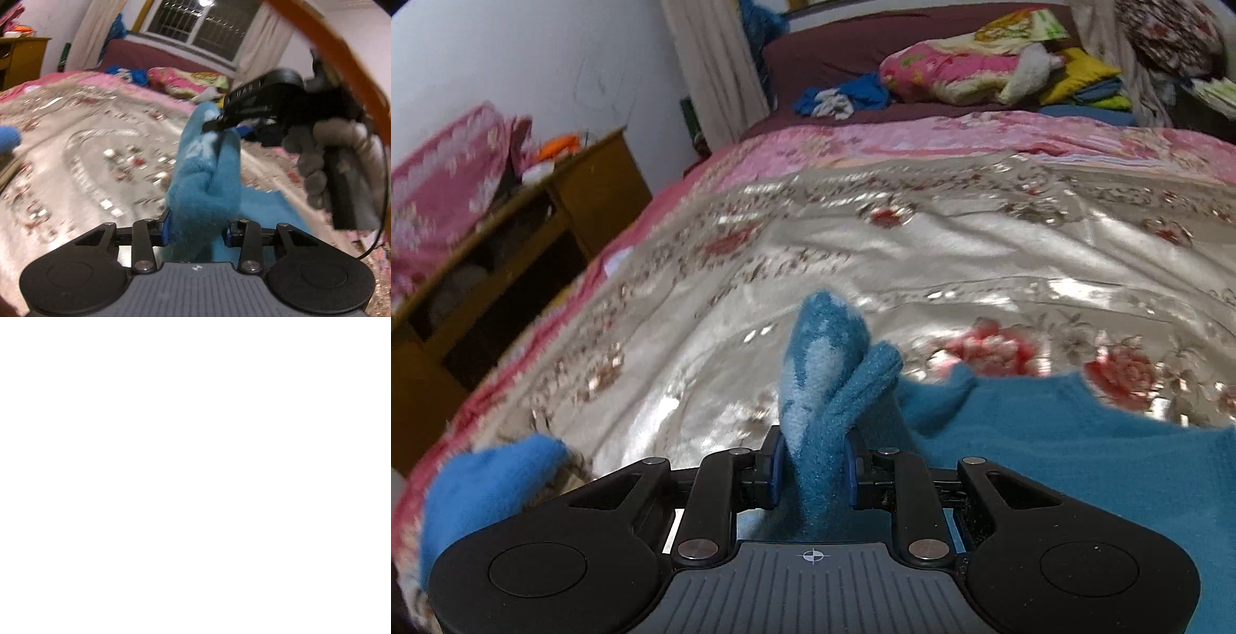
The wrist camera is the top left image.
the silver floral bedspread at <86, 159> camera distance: 289mm
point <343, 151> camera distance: 100mm
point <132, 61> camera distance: 1711mm
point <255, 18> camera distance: 1708mm
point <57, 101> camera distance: 438mm
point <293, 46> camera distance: 1763mm
